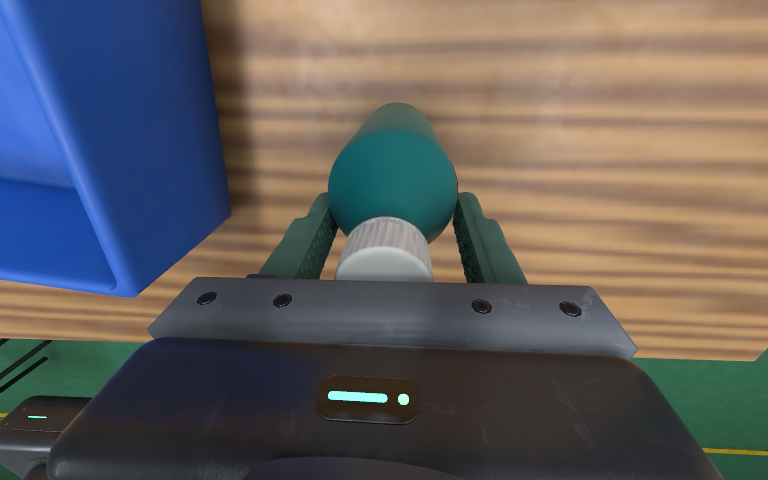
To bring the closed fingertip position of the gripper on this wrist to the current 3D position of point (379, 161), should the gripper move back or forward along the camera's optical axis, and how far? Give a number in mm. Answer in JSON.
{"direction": "back", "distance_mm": 43}

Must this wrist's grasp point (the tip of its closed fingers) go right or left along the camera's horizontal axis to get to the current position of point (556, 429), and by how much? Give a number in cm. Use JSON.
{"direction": "right", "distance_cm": 2.2}

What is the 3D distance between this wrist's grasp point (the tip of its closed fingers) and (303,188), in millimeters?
174

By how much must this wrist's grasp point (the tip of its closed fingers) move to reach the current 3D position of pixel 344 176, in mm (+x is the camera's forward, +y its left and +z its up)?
(-35, 24, 10)

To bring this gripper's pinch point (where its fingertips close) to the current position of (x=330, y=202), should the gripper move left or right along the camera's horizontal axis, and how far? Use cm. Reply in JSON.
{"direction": "left", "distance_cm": 3.3}

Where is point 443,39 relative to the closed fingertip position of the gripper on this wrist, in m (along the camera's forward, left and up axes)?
(0.070, -0.042, 0.145)

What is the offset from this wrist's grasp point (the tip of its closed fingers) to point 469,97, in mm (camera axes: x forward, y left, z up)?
(90, -69, 108)

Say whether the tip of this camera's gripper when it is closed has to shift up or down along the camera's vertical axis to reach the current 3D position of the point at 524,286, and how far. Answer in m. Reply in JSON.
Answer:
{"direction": "down", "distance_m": 0.030}

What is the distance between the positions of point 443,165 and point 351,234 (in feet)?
0.20

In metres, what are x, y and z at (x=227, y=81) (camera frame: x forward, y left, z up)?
(0.257, 0.141, 0.143)

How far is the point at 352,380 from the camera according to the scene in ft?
0.18

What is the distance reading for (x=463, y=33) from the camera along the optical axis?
9.05 inches

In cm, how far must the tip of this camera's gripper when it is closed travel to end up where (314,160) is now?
16.1

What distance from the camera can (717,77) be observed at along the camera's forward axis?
23.5 cm

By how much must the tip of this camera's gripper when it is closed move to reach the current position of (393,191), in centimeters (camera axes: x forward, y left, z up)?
(-5.2, 0.3, 0.1)

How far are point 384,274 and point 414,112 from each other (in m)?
0.17

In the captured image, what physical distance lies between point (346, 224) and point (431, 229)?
0.121ft

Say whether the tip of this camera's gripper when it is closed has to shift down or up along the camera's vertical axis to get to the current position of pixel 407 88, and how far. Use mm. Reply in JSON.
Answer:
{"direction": "up", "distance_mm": 116}

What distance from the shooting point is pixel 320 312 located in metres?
0.07

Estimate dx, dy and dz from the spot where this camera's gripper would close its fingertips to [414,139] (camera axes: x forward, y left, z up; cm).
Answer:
(-3.5, -0.7, 2.7)
